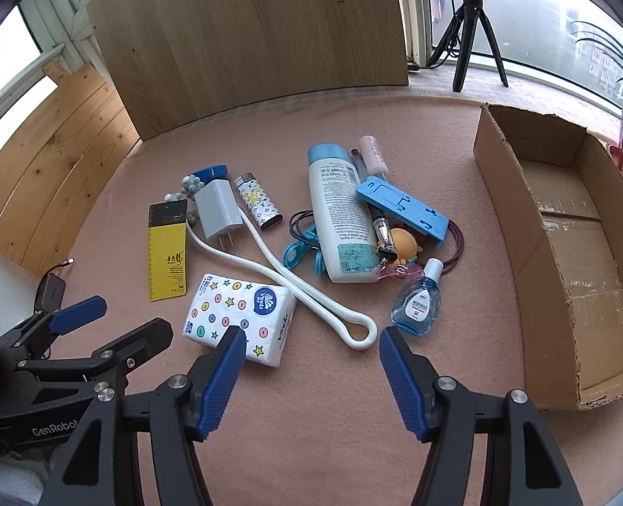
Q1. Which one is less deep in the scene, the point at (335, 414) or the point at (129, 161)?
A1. point at (335, 414)

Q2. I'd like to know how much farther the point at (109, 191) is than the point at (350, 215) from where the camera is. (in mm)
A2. 206

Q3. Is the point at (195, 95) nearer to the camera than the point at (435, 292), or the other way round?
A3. point at (435, 292)

